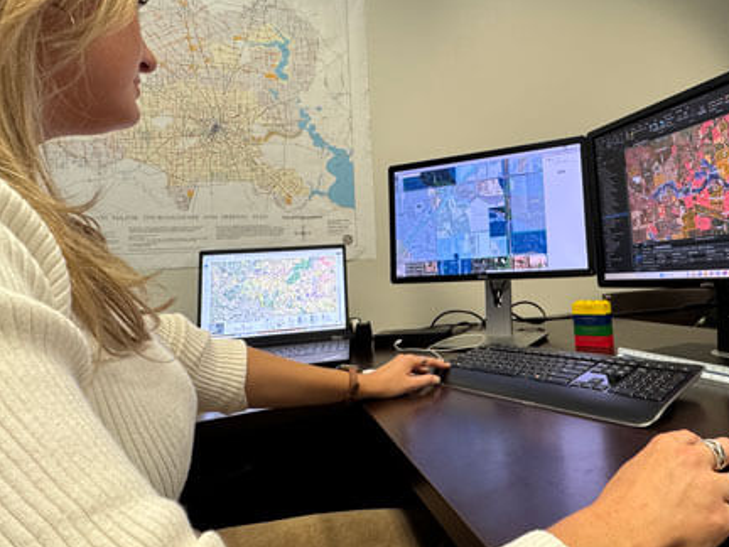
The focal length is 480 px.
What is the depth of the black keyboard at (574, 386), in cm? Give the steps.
Endpoints: (446, 370), (680, 396)
Physical span ≈ 35.3 cm
Span in pixels = √((680 − 446)² + (396 − 370)²) = 235 px
Distance from the camera = focal length × physical span ÷ span in pixels = 480 × 35.3 ÷ 235 = 72.1 cm
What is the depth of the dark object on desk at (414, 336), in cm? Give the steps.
Endpoints: (373, 342), (454, 333)
Physical span ≈ 23.4 cm
Span in pixels = √((454 − 373)² + (342 − 333)²) = 81 px
Distance from the camera = focal length × physical span ÷ span in pixels = 480 × 23.4 ÷ 81 = 138.7 cm
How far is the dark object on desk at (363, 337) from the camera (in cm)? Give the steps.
Endpoints: (362, 320), (361, 361)
Physical span ≈ 11.7 cm
Span in pixels = √((362 − 361)² + (361 − 320)²) = 41 px
Distance from the camera = focal length × physical span ÷ span in pixels = 480 × 11.7 ÷ 41 = 137.0 cm
